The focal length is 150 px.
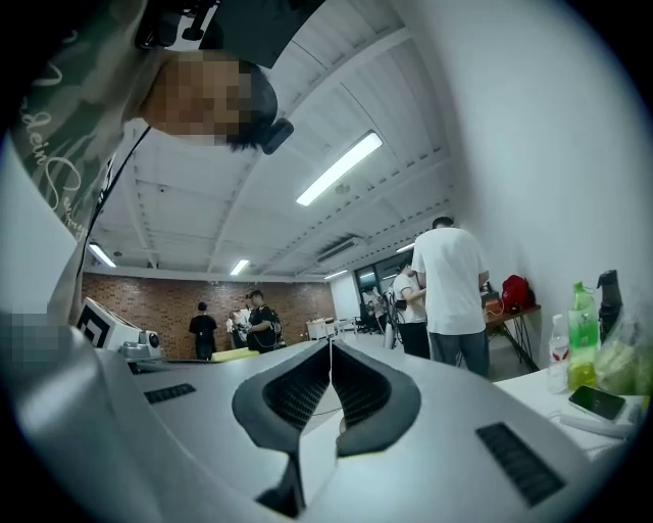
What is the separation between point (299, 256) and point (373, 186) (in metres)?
2.973

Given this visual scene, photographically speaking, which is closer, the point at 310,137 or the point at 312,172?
the point at 310,137

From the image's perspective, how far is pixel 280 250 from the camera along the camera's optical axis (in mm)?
4059

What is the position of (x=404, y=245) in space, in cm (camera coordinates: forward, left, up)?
(467.6, -240.9, 57.3)

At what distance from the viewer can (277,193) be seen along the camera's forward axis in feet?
6.966

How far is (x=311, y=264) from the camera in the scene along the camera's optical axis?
5.192 metres

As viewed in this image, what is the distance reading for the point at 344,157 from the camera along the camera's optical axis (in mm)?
1328

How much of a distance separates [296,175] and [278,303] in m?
4.376

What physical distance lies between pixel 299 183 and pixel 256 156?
71.5 centimetres

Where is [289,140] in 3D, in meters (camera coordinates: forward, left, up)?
(1.392, 0.440, 1.339)

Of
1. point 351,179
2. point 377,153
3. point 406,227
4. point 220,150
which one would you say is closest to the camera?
point 220,150

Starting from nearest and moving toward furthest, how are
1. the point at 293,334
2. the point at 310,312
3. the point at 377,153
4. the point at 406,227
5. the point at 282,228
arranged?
the point at 377,153 < the point at 282,228 < the point at 406,227 < the point at 293,334 < the point at 310,312

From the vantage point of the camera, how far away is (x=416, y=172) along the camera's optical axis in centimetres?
193.5

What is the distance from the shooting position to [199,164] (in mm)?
1301

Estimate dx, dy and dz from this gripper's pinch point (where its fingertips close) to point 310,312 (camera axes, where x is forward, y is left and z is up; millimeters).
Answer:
(5842, 748, -1877)

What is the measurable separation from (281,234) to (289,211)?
824 millimetres

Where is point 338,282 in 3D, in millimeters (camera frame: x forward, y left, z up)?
(5697, -316, -707)

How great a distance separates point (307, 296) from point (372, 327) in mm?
2691

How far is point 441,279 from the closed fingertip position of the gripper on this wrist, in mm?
1050

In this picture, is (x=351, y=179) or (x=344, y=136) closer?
(x=344, y=136)

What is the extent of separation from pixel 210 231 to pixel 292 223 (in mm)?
1627

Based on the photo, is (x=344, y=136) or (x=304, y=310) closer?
(x=344, y=136)

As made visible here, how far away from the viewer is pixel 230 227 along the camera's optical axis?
2560mm

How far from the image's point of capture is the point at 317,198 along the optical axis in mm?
2440

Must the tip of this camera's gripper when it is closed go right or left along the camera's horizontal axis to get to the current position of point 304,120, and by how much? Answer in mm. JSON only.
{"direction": "left", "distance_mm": 245}

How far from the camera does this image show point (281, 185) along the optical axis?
6.556 ft

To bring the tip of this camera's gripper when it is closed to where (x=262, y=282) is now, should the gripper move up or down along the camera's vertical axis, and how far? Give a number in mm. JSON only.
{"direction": "down", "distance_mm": 599}
